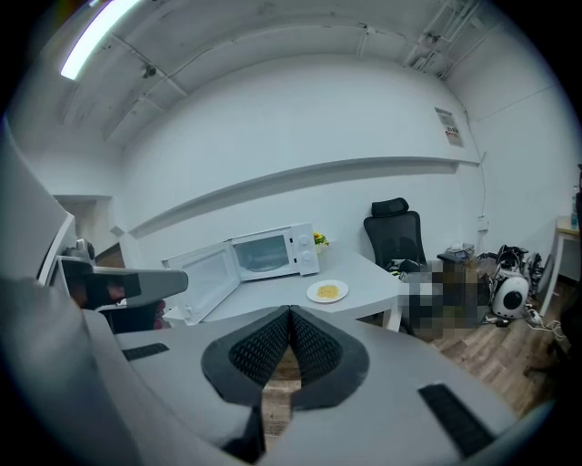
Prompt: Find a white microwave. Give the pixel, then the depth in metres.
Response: (273, 252), 0.73 m

